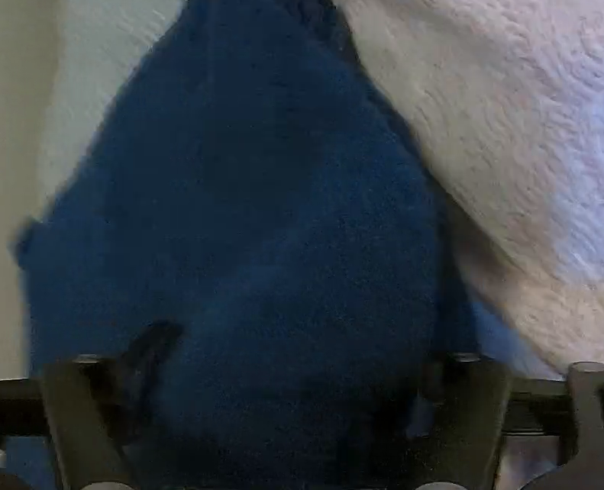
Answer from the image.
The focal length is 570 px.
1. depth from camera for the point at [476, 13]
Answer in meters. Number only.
0.17
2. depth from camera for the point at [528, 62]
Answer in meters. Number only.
0.15
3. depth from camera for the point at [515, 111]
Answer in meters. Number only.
0.16
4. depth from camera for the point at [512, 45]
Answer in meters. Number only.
0.16
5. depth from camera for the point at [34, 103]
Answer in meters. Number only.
1.11
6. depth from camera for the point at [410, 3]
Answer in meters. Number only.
0.19
